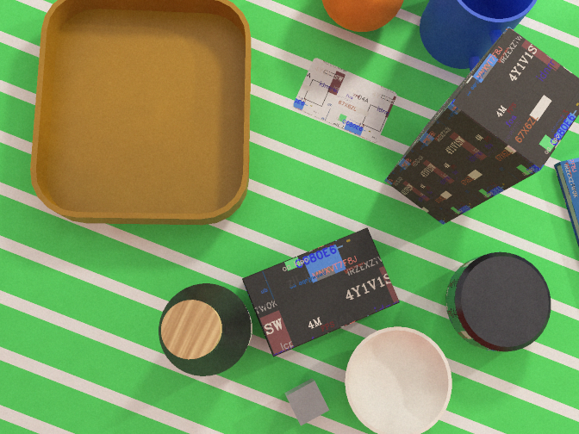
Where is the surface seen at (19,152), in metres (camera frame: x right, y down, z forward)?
(-0.239, -0.057, 0.573)

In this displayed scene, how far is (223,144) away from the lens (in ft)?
1.905

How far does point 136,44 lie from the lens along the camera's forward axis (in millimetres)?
593

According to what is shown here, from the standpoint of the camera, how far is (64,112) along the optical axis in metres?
0.578

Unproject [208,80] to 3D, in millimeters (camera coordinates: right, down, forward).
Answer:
(-74, -126, 590)

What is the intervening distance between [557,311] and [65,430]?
0.442 meters

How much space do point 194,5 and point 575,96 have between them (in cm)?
35.2

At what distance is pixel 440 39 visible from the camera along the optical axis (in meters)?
0.576

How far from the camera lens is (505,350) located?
1.745 feet

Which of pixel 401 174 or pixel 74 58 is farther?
pixel 74 58

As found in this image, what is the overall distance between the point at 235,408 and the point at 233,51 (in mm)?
322

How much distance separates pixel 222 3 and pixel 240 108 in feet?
0.311

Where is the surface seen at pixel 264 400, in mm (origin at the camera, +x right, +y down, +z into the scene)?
(-22, 157, 546)

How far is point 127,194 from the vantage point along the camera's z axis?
1.864 feet

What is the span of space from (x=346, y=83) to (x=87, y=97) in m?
0.237

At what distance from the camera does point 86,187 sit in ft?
1.862

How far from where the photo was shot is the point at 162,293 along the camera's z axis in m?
0.558

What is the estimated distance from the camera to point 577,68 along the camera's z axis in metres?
0.615

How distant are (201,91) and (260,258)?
163 millimetres
